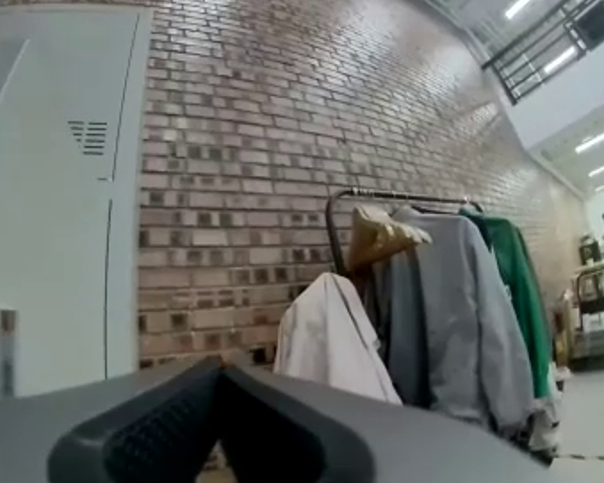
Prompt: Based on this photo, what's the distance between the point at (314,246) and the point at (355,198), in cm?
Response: 21.9 centimetres.

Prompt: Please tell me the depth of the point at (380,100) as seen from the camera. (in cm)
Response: 151.8 centimetres.

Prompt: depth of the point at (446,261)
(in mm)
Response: 724 millimetres.

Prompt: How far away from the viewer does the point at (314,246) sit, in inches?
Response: 38.5 inches.

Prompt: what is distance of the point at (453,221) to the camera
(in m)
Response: 0.725 metres.

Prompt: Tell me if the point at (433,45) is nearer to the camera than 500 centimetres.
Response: Yes.

